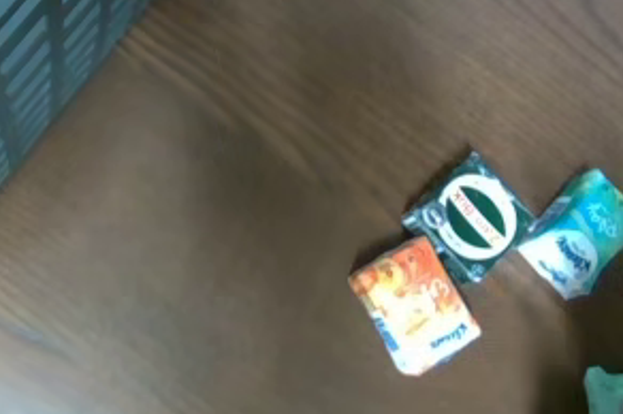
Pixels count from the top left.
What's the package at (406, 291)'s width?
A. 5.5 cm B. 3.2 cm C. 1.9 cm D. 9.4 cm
A
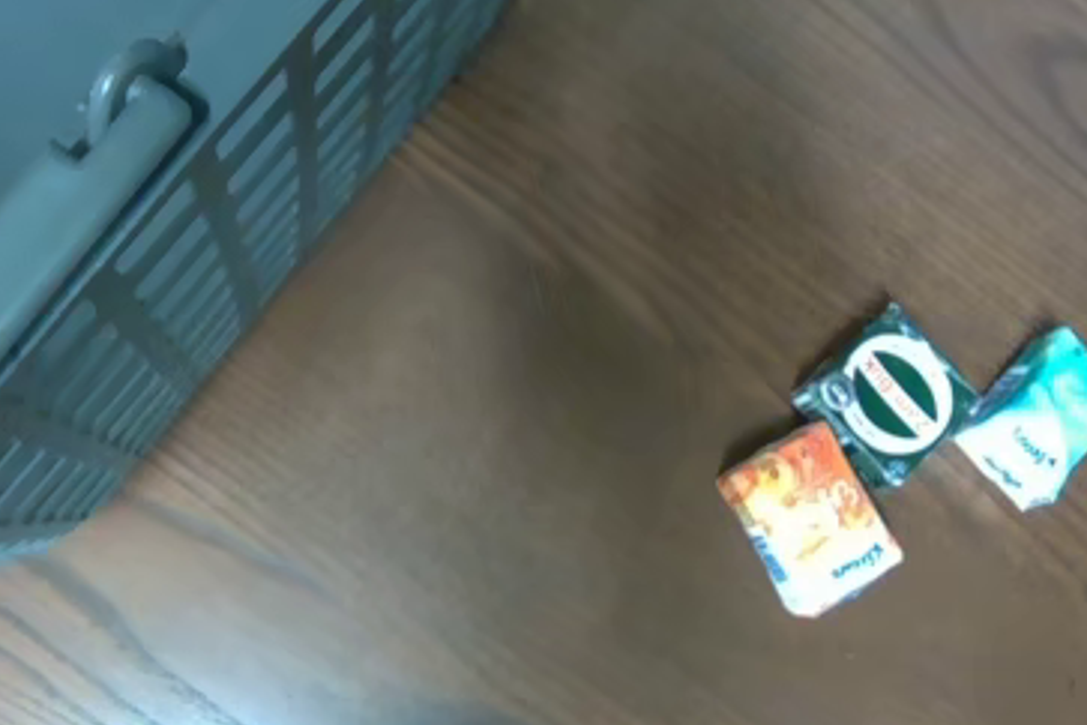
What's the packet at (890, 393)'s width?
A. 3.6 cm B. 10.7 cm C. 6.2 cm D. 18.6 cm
C
